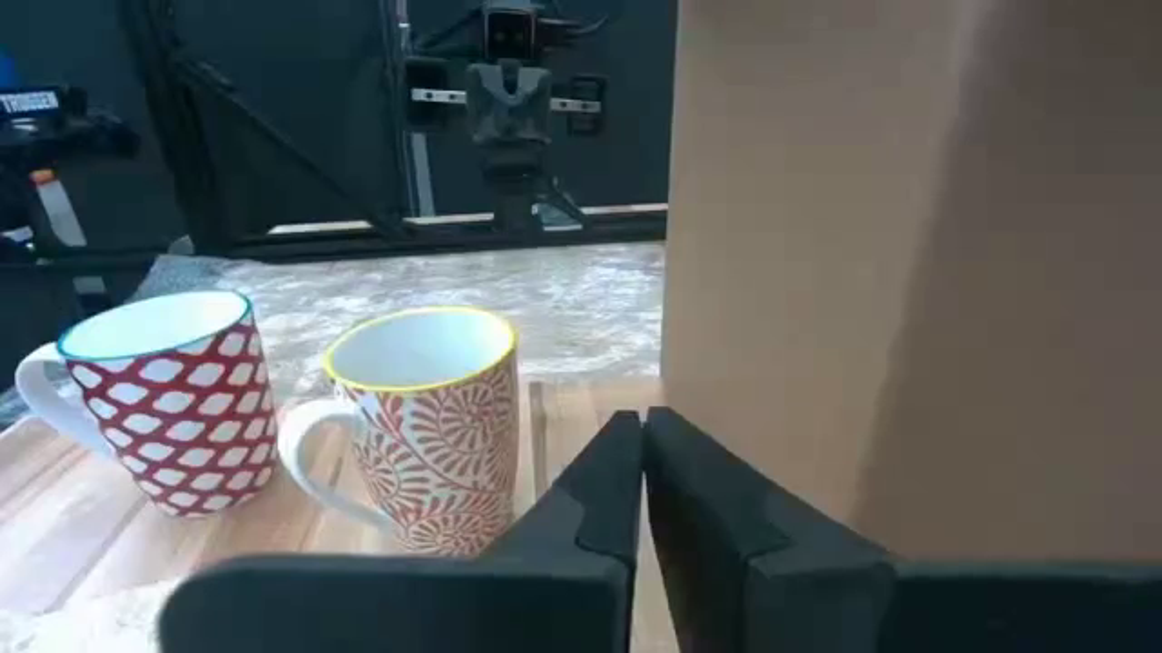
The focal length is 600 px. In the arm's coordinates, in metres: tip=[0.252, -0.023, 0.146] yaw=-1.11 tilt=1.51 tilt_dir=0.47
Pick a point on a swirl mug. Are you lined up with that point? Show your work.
Swirl mug: at (433, 427)
Spot straight below the gripper: below the picture
Error right in the picture ≈ -0.078 m
Error up in the picture ≈ 0.118 m
Picture right, in the arm's axes = (cos(yaw), sin(yaw)) = (cos(-1.11), sin(-1.11)) = (0.445, -0.896)
Picture up, in the arm's axes = (-sin(yaw), cos(yaw)) = (0.896, 0.445)
Move = error right × picture right + error up × picture up = -0.078 × (0.445, -0.896) + 0.118 × (0.896, 0.445) = (0.071, 0.122) m
Goal = tip + move = (0.252, -0.023) + (0.071, 0.122) = (0.323, 0.099) m
Distance to move = √(0.071² + 0.122²) = 0.141 m
Lined up (within 0.02 m)? 0.141 ≥ 0.02, so no
